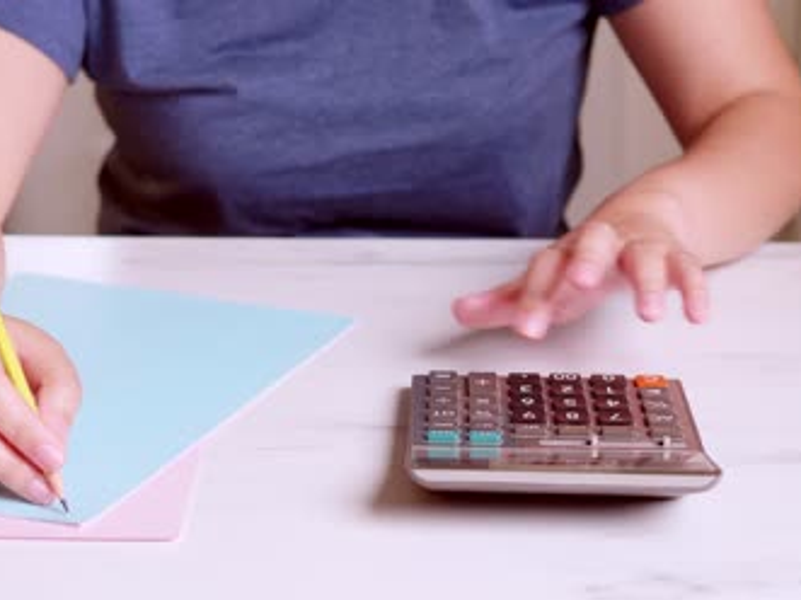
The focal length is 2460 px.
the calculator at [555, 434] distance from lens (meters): 1.179
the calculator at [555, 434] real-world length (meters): 0.139
